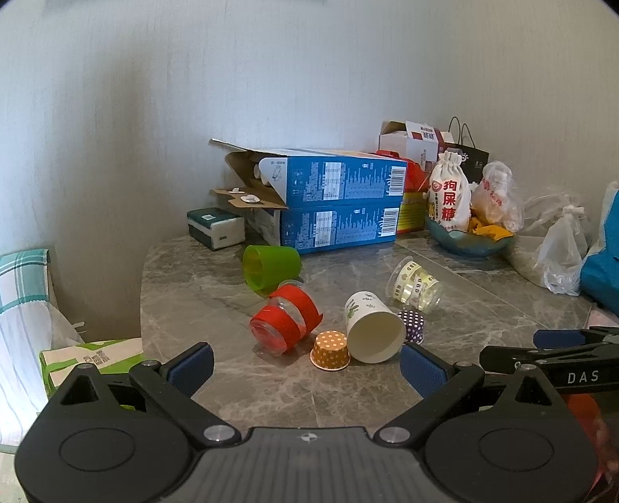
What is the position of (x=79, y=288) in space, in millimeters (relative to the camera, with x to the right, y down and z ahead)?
(-619, 85, 620)

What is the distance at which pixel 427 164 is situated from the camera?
36.15 inches

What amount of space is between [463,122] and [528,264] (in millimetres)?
737

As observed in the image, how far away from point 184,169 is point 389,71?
746 mm

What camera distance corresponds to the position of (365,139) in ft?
3.039

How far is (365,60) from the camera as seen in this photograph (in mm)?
816

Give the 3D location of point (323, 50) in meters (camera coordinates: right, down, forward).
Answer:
(0.042, -0.604, 0.742)

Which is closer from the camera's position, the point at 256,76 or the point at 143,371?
the point at 143,371

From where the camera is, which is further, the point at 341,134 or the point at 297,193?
the point at 341,134

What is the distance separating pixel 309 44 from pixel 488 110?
0.721 meters

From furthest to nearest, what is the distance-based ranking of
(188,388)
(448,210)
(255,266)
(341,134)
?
(341,134) → (448,210) → (255,266) → (188,388)

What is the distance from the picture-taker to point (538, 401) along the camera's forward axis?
0.064 meters

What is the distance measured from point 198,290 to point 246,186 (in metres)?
0.379

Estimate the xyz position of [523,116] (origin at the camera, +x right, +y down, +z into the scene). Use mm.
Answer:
(774, -513, 789)

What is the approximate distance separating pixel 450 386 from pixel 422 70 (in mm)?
1198

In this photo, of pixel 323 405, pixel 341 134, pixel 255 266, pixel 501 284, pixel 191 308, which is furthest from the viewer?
pixel 341 134

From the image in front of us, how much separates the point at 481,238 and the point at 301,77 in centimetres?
63.8

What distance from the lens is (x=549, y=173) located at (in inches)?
29.70

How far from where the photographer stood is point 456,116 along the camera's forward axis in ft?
3.256

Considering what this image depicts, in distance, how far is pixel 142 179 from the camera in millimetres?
640

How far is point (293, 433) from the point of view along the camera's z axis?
0.058 m

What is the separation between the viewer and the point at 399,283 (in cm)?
44.0
